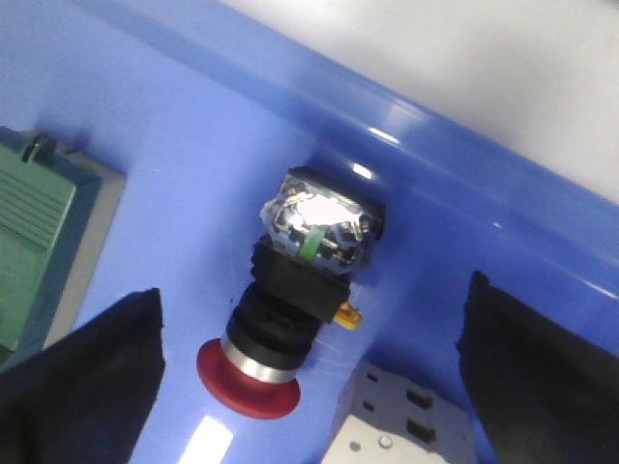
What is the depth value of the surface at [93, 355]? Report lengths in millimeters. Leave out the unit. 79
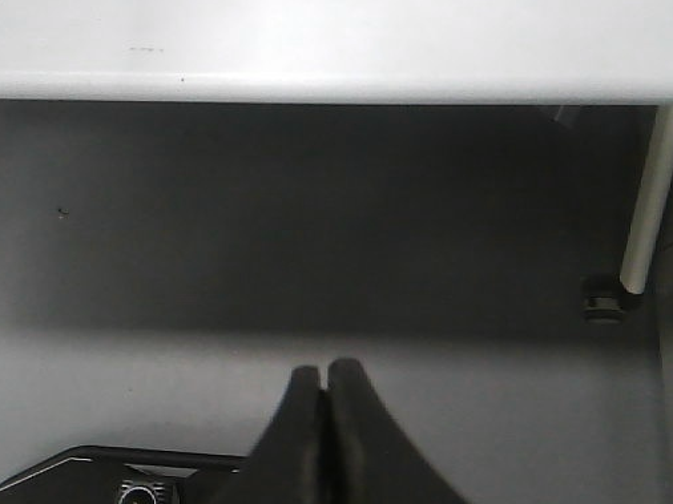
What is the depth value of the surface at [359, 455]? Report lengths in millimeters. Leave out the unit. 86
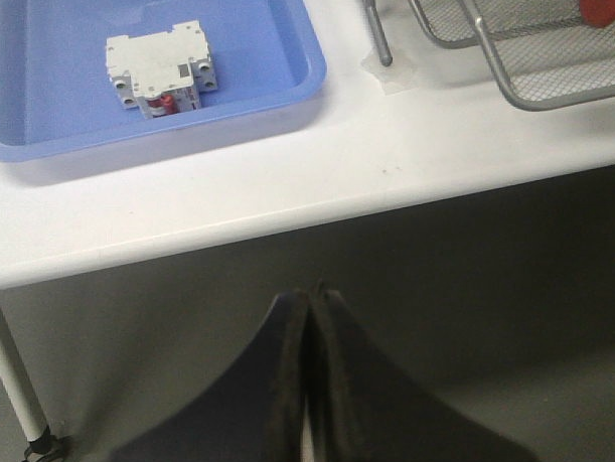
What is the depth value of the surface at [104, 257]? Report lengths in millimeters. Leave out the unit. 346
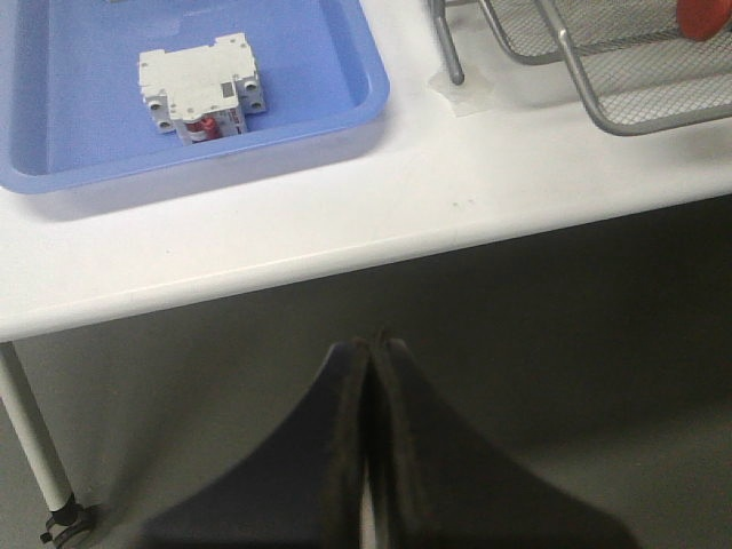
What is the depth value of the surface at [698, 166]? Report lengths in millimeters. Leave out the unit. 373
